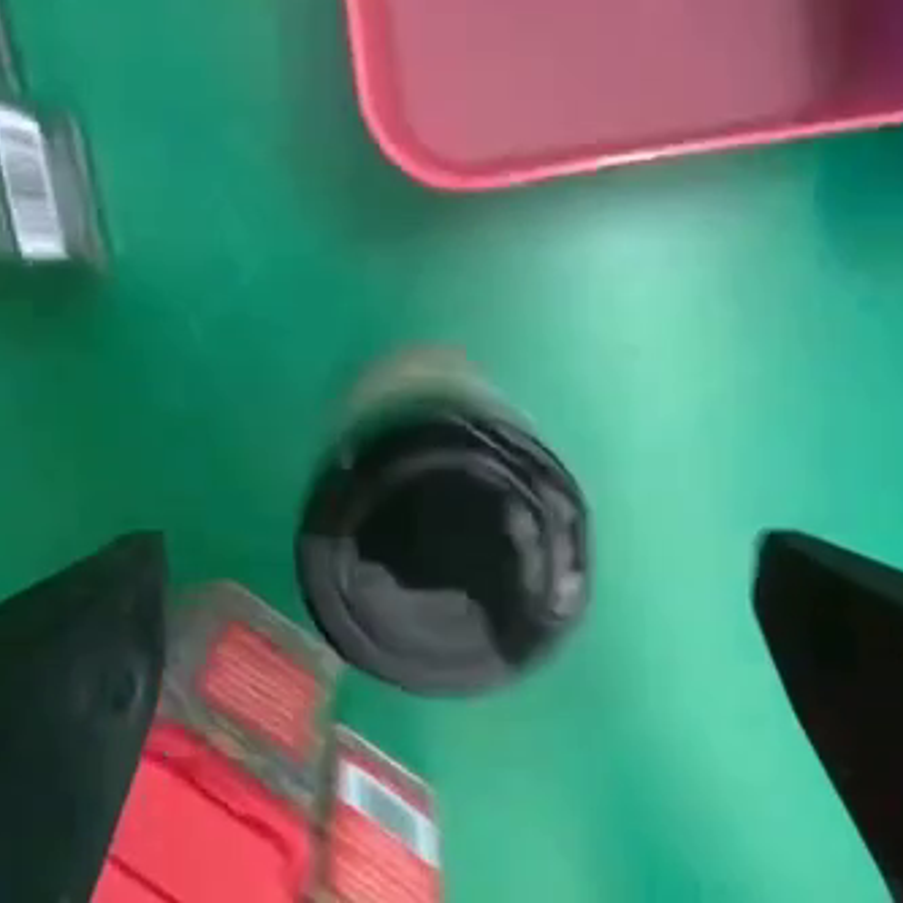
How far does the pink tray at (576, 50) lie from the point of view of this shot? (Unit: millimetres)
Answer:
Roughly 207 millimetres.
Is the pink tray sitting left or right of the fingertips?
Answer:
Right.
I'd like to know the vertical offset, gripper frame, from my fingers' line to the pink tray. (Unit: millimetres)
Answer:
Up by 64 millimetres.
